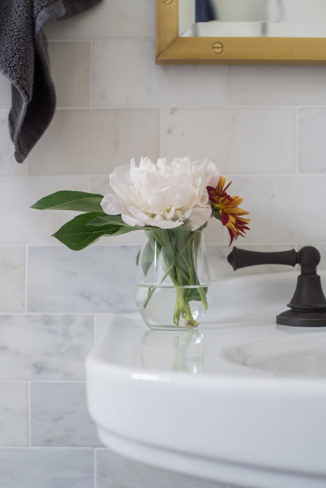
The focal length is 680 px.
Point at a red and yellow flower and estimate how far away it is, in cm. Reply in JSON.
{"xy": [228, 209], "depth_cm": 68.8}
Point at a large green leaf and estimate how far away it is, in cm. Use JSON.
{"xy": [87, 231], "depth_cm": 67.1}
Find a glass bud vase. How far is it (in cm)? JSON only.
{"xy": [172, 279], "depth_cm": 68.0}
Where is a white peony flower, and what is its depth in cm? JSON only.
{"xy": [162, 192], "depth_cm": 64.0}
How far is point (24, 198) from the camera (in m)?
0.856
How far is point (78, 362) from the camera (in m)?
0.843
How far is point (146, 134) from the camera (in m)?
0.851
